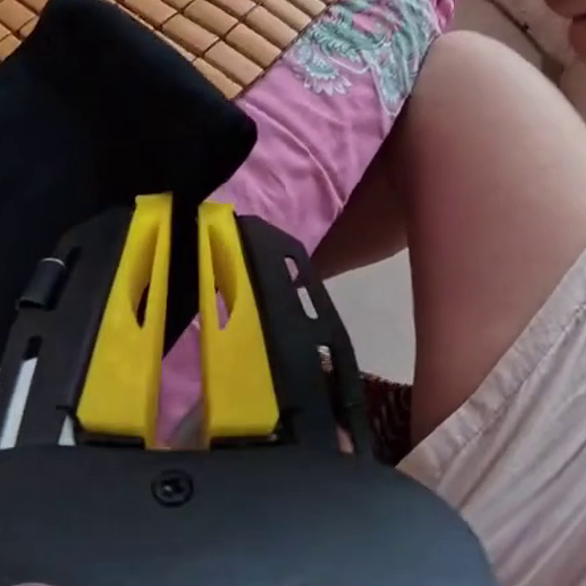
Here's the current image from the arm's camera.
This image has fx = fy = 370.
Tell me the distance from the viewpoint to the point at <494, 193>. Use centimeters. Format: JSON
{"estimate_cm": 26.5}
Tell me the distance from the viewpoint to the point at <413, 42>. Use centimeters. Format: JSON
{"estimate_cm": 32.3}
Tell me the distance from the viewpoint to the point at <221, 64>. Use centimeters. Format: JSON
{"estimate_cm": 23.5}
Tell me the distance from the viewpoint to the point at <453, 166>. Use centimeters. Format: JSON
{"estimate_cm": 29.8}
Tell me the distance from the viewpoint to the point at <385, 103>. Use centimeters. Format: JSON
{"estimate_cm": 31.1}
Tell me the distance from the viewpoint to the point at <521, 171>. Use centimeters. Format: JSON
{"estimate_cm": 25.4}
